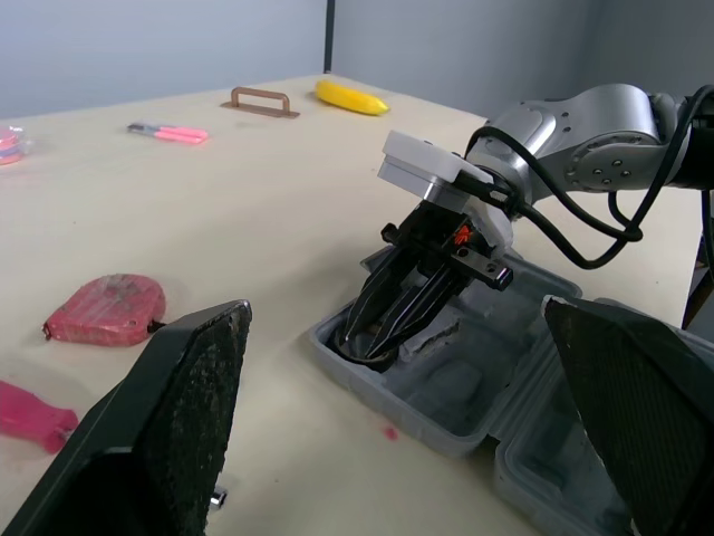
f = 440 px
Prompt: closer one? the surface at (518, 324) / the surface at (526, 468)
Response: The nearer one is the surface at (526, 468).

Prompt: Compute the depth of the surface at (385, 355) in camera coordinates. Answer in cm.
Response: I'd estimate 26.6 cm.

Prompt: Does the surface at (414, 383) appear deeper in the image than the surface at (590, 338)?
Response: Yes

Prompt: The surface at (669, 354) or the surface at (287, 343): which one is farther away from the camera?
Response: I'd go with the surface at (287, 343).

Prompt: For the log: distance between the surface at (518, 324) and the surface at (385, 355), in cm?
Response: My estimate is 11.4 cm.

